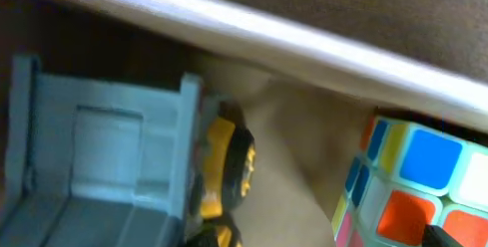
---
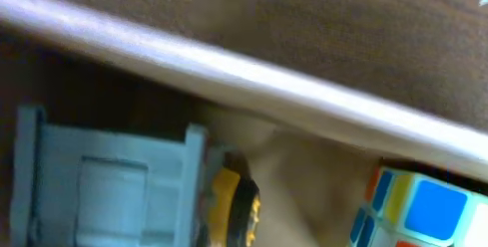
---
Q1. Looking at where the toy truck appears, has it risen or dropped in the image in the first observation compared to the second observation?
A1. Risen

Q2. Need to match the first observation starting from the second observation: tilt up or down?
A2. Down

